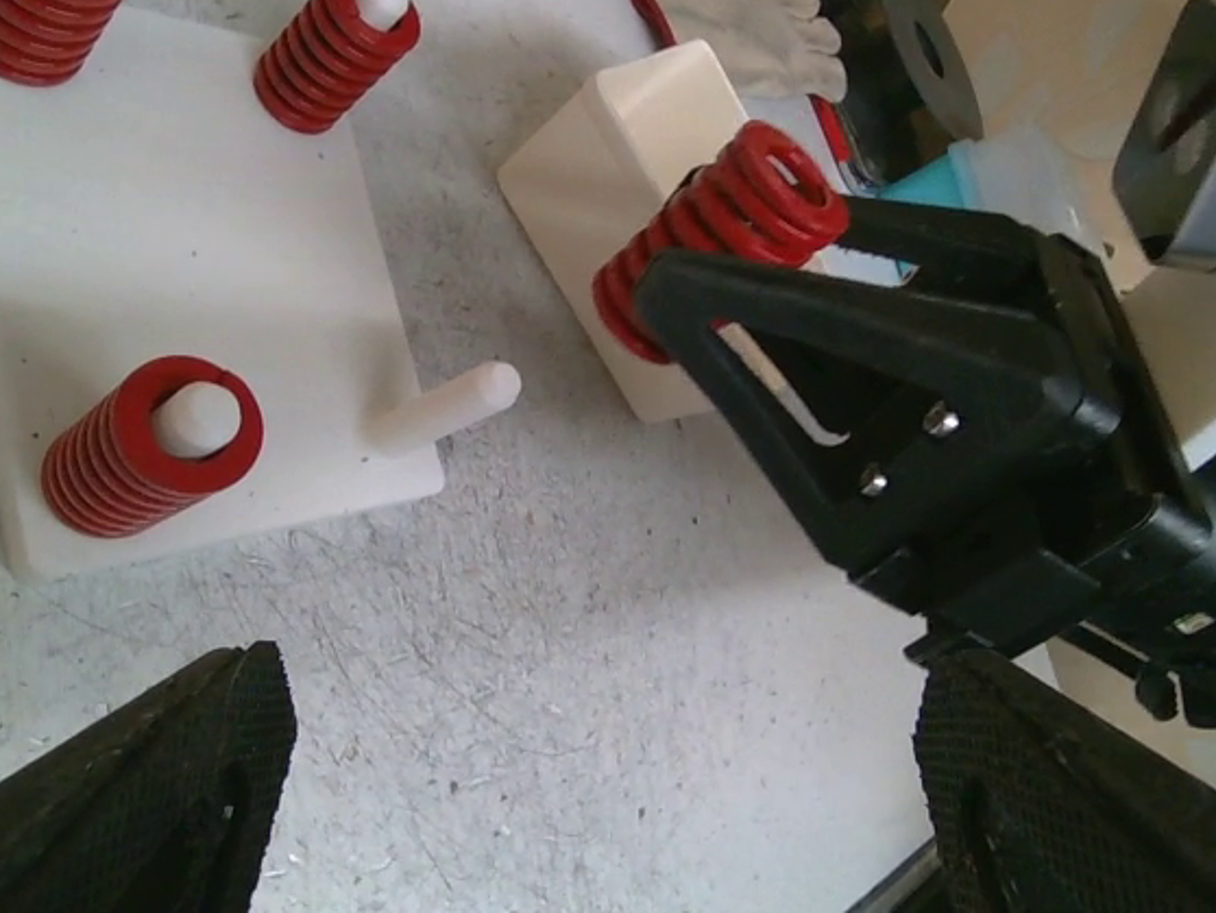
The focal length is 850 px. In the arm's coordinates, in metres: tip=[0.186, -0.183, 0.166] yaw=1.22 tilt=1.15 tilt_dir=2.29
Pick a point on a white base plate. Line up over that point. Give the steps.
White base plate: at (131, 214)
Going straight down, the gripper lands at: (110, 773)
Error right in the image ~ -0.034 m (measured in the arm's xy plane; from this camera angle, the point appears right of the landing spot)
Error up in the image ~ 0.137 m
Image right, in the arm's axes = (cos(yaw), sin(yaw)) = (cos(1.22), sin(1.22)) = (0.344, 0.939)
Image up, in the arm's axes = (-sin(yaw), cos(yaw)) = (-0.939, 0.344)
Move = error right * image right + error up * image up = -0.034 * (0.344, 0.939) + 0.137 * (-0.939, 0.344) = (-0.140, 0.015) m
New position = tip + move = (0.186, -0.183) + (-0.140, 0.015) = (0.046, -0.168) m
Length of the move = sqrt((-0.140)**2 + 0.015**2) = 0.141 m
Lined up before the move (within 0.02 m)? 0.141 >= 0.02, so no
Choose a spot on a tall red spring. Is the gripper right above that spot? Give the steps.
Tall red spring: at (325, 57)
Going straight down, the gripper lands at: (110, 773)
Error right in the image ~ -0.006 m (measured in the arm's xy plane; from this camera angle, the point appears right of the landing spot)
Error up in the image ~ 0.191 m
Image right, in the arm's axes = (cos(yaw), sin(yaw)) = (cos(1.22), sin(1.22)) = (0.344, 0.939)
Image up, in the arm's axes = (-sin(yaw), cos(yaw)) = (-0.939, 0.344)
Move = error right * image right + error up * image up = -0.006 * (0.344, 0.939) + 0.191 * (-0.939, 0.344) = (-0.181, 0.060) m
New position = tip + move = (0.186, -0.183) + (-0.181, 0.060) = (0.005, -0.123) m
Length of the move = sqrt((-0.181)**2 + 0.060**2) = 0.191 m
Lined up (within 0.02 m)? 0.191 >= 0.02, so no
